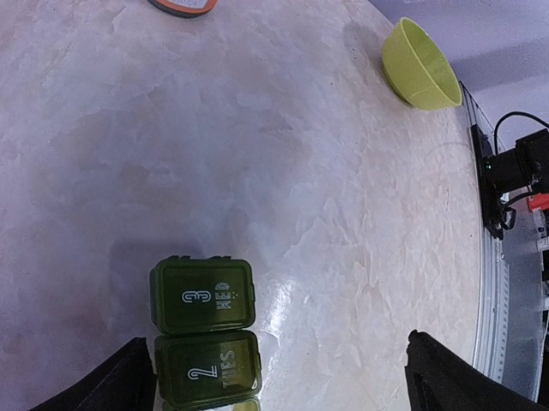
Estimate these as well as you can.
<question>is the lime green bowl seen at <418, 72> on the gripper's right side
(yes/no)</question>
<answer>Yes</answer>
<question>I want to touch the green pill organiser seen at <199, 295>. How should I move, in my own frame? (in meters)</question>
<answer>Left: 0.03m; up: 0.01m; forward: 0.02m</answer>
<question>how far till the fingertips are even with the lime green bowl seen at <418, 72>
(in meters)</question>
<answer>0.21m</answer>
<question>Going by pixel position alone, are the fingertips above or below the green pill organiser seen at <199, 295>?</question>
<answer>Below</answer>
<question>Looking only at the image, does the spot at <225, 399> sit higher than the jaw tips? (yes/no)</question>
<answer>No</answer>
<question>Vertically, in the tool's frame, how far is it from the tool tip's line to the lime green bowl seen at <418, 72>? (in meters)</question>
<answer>Up: 0.09m</answer>
